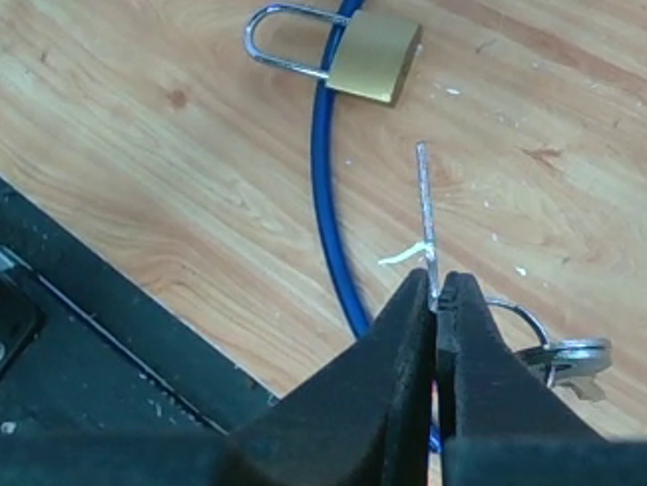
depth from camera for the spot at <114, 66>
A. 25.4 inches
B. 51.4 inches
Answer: A.
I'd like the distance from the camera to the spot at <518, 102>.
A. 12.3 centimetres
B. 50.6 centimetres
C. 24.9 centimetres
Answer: B.
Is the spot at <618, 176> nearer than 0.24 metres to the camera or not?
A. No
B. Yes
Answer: A.
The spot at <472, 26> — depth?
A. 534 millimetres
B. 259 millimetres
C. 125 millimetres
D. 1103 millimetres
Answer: A.
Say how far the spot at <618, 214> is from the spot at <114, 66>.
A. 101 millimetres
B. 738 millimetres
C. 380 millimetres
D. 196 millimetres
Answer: C.
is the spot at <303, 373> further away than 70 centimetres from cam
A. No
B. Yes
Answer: A.
